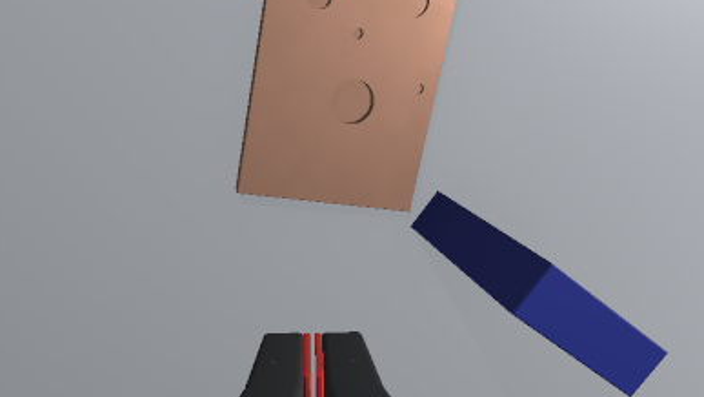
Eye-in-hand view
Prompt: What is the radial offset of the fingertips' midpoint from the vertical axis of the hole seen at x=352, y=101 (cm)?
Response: 9.0

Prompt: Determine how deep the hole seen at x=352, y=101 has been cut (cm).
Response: 0.8

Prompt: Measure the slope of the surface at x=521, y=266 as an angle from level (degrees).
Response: 90

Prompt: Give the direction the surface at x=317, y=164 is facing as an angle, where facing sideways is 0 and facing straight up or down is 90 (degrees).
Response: 90

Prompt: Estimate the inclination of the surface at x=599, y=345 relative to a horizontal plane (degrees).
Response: 0

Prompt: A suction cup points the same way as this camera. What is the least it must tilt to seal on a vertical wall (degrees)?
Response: 66

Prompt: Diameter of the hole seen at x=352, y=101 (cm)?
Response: 3.0

